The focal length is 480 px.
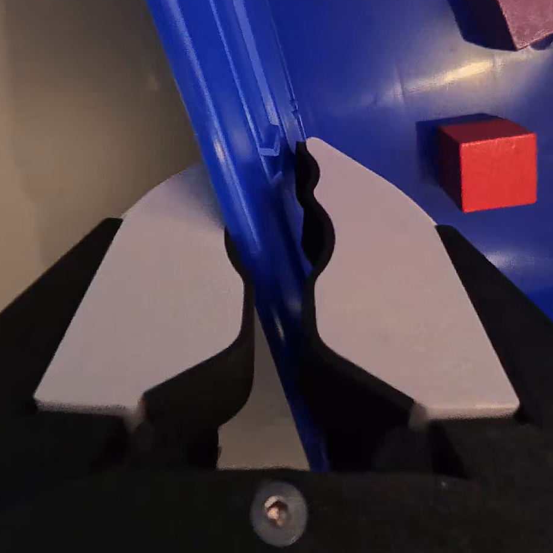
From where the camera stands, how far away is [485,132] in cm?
15.5

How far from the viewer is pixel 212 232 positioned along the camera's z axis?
0.093 metres

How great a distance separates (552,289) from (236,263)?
0.164 meters

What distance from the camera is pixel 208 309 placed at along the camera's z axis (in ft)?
0.262

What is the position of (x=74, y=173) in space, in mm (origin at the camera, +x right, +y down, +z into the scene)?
(-81, -43, 192)

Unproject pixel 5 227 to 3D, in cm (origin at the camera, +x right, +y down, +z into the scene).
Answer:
(-11.3, -2.3, 20.5)

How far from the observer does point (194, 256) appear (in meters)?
0.089

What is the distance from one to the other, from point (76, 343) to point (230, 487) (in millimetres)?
33

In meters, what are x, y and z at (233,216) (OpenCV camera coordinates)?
(-0.008, -0.013, 0.095)

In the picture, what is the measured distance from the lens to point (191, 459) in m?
0.143

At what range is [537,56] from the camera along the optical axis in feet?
0.519

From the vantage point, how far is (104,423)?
67 mm

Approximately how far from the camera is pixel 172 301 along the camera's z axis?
0.081m

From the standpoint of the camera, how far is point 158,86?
6.85 inches
